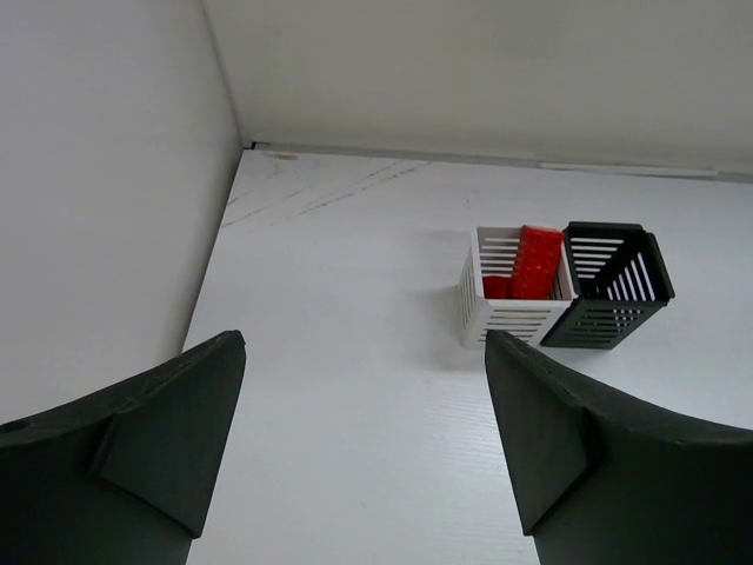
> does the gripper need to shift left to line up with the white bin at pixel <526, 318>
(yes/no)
No.
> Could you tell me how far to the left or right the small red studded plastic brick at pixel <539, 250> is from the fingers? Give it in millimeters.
Right: 146 millimeters.
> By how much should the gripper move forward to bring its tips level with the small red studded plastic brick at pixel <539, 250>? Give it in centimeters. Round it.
20 centimeters.
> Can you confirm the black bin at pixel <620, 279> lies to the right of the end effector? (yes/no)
Yes.
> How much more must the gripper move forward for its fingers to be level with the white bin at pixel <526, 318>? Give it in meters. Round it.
0.15 meters.
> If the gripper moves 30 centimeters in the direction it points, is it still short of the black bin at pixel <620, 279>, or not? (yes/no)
No.
